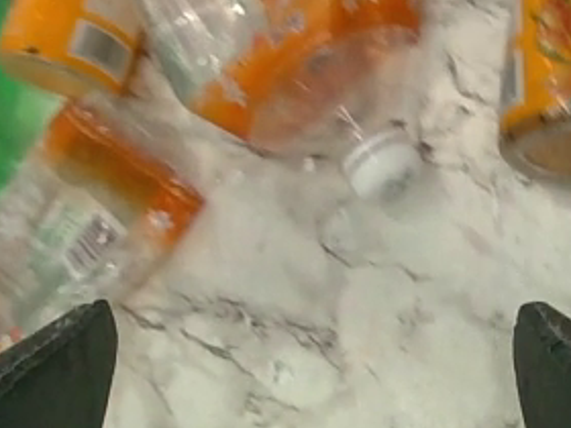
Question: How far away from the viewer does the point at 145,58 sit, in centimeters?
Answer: Depth: 43.4 centimeters.

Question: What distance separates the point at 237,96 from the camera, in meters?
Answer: 0.331 meters from the camera.

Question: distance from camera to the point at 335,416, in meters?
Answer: That's 0.341 meters.

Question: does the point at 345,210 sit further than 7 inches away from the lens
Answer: yep

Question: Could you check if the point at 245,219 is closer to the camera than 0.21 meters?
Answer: nope

